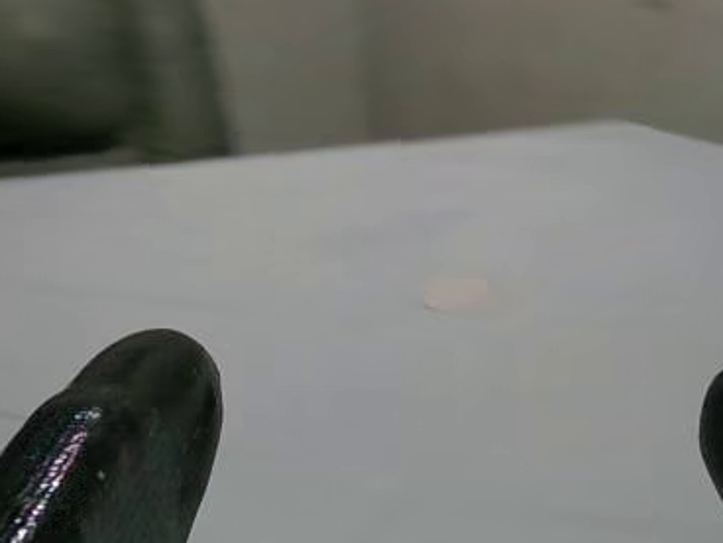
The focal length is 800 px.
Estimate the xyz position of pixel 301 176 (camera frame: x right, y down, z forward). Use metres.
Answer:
(-0.063, -0.102, 0.862)

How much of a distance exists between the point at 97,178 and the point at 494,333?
2.137 ft

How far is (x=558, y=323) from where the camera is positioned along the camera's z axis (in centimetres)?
37.6

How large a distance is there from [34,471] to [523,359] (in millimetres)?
294

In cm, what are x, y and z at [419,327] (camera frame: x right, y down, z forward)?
(2.8, 2.7, 37.9)

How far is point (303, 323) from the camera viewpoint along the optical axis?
39.0 cm

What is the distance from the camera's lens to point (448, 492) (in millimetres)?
256

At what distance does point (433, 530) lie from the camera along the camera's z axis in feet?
0.782

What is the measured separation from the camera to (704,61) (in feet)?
2.876

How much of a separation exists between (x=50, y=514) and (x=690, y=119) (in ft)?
3.110

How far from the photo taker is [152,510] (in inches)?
3.12

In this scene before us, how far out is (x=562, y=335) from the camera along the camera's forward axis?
1.187 ft

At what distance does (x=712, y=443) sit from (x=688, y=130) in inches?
35.08

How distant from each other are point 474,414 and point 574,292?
0.446 ft

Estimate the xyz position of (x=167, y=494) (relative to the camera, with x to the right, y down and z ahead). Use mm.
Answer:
(-20, 24, 84)

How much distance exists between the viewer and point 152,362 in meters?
0.089

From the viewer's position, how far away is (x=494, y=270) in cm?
44.4

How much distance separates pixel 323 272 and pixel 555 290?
0.427 feet
